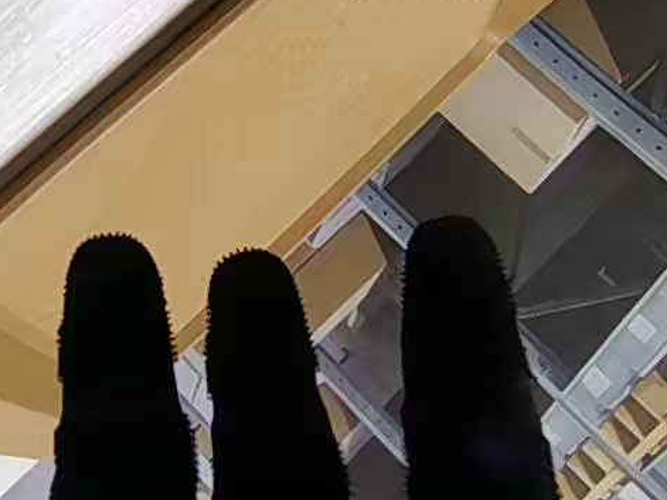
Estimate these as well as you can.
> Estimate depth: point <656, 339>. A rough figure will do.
Around 55cm
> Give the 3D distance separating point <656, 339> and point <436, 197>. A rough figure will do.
Around 16cm
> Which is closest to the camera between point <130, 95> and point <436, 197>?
Point <130, 95>
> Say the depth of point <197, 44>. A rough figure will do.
Around 21cm
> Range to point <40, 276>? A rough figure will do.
Around 24cm
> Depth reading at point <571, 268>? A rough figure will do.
Around 56cm
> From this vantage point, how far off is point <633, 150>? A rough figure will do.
Around 56cm
